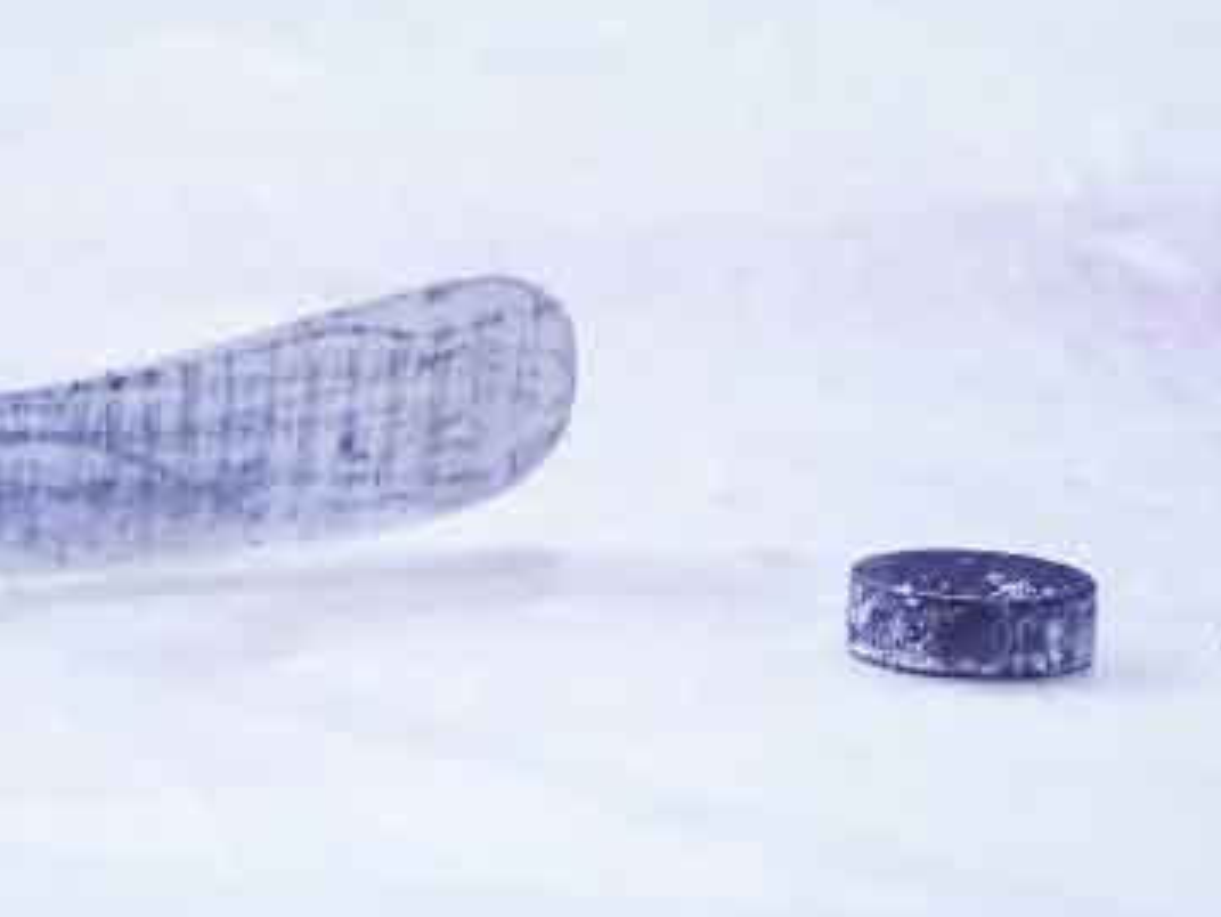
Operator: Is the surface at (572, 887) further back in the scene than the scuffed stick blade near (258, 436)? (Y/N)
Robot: N
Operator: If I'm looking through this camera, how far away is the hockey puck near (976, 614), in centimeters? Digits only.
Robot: 216.4
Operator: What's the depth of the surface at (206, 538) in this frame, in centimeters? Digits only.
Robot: 227.2
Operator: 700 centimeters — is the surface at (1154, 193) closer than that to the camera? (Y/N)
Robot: Y
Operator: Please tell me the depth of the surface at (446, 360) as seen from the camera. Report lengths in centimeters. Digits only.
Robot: 230.0
